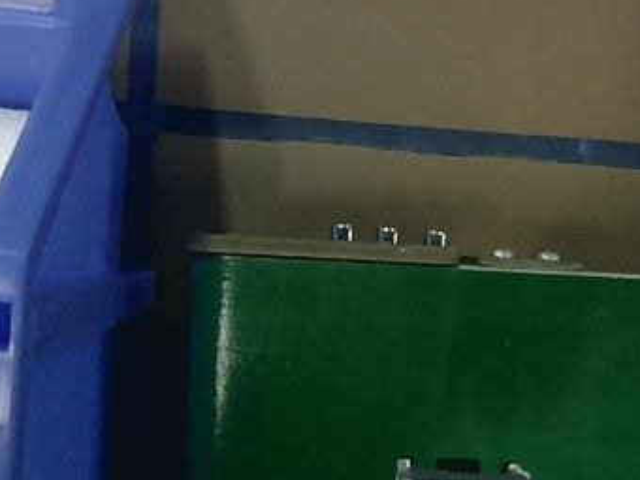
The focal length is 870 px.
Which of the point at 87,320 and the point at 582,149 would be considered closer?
the point at 87,320

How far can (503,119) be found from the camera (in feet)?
1.076

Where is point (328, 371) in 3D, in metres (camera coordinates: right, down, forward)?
(0.002, 0.039, 0.259)

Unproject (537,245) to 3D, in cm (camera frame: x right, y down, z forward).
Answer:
(8.3, 0.2, 32.8)

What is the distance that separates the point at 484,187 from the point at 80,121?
15.8 cm

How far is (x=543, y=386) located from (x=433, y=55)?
0.136 meters

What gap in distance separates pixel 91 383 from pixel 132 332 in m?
0.050

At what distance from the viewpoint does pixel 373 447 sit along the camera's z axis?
25.8 cm

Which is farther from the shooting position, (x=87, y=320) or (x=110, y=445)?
(x=110, y=445)

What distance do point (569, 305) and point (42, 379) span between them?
0.485ft

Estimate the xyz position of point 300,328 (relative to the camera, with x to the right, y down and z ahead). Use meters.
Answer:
(-0.006, 0.026, 0.259)

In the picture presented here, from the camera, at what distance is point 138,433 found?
0.326 meters

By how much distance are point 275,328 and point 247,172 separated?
0.088m

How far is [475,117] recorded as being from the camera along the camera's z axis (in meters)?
0.328

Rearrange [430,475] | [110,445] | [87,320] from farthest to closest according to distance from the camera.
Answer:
1. [110,445]
2. [87,320]
3. [430,475]

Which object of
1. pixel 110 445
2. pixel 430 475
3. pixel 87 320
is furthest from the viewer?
pixel 110 445

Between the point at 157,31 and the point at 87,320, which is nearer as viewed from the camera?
the point at 87,320

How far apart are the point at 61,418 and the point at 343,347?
0.262 feet

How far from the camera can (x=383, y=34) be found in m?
0.329

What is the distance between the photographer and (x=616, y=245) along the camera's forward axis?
327 mm

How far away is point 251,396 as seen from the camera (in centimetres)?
25.9

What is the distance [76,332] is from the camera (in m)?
0.242

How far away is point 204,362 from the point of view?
260 mm
